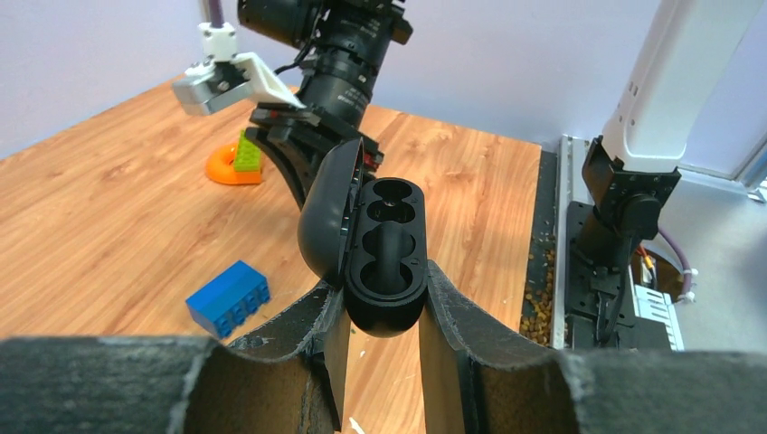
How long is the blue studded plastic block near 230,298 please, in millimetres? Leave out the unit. 69
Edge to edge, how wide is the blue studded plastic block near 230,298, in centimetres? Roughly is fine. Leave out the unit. 5
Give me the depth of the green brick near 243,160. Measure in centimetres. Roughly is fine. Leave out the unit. 52
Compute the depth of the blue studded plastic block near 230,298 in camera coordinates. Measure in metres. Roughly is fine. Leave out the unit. 0.36
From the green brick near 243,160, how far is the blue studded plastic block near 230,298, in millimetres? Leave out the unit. 231
